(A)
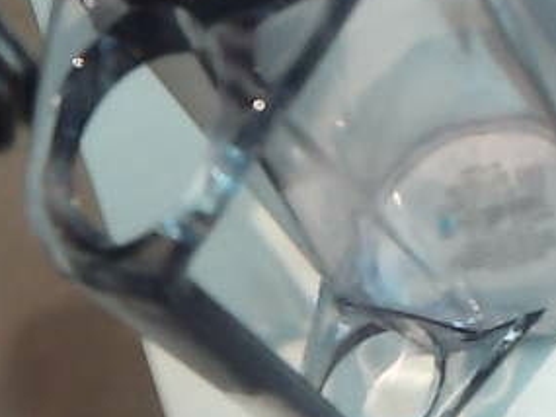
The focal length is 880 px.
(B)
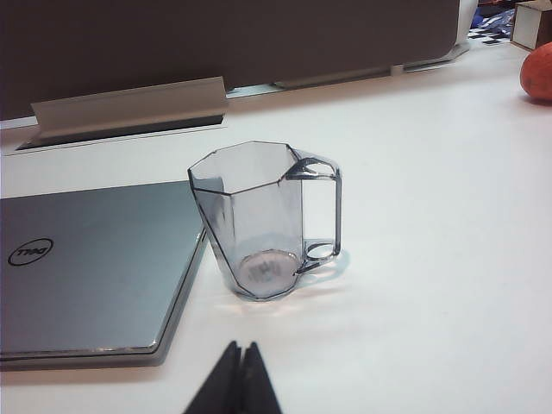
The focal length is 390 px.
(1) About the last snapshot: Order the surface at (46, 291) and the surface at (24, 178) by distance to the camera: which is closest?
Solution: surface at (46, 291)
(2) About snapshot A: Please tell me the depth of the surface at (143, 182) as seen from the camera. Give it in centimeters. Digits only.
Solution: 23.5
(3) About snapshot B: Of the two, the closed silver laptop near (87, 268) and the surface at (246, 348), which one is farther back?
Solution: closed silver laptop near (87, 268)
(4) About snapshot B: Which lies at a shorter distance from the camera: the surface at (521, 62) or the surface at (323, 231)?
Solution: surface at (323, 231)
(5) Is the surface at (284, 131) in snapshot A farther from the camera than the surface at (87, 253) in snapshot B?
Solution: nope
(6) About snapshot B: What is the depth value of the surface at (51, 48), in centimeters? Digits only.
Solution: 70.3
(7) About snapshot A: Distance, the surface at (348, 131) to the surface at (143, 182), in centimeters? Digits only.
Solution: 13.9
